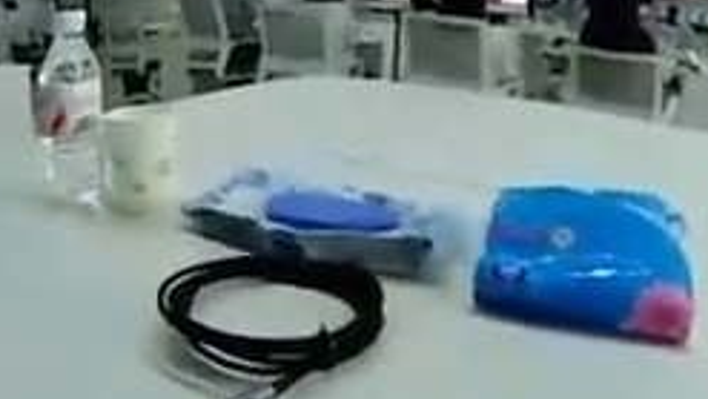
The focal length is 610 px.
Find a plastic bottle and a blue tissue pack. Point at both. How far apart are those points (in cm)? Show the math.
Plastic bottle: at (64, 96), depth ≈ 45.1 cm
Blue tissue pack: at (580, 259), depth ≈ 36.1 cm
Offset in the image plane ≈ 44.5 cm
Depth offset = 45.1 - 36.1 = 9.0 cm
Straight-line distance = sqrt(offset in the image plane^2 + depth offset^2) = sqrt(44.5^2 + 9.0^2) = 45.4 cm
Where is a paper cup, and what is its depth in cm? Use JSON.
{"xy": [141, 130], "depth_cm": 45.7}
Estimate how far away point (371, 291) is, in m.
0.36
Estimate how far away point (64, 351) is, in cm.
29.2
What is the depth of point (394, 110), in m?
0.99
